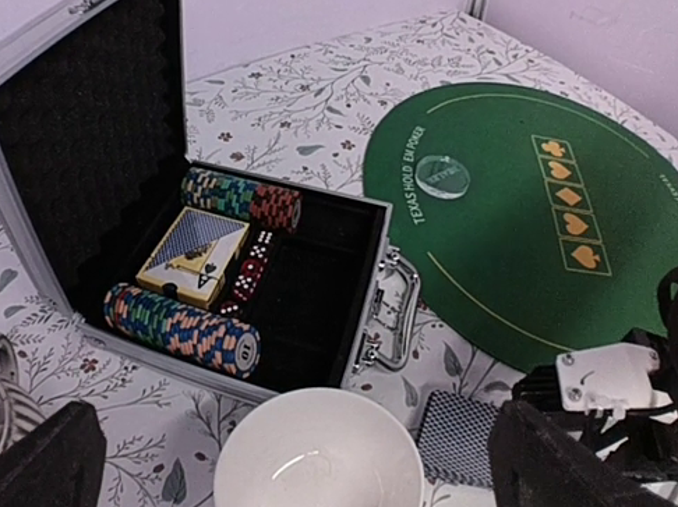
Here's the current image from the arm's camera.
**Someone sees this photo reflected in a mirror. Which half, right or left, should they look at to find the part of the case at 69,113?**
right

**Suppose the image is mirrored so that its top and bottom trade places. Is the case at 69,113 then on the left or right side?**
left

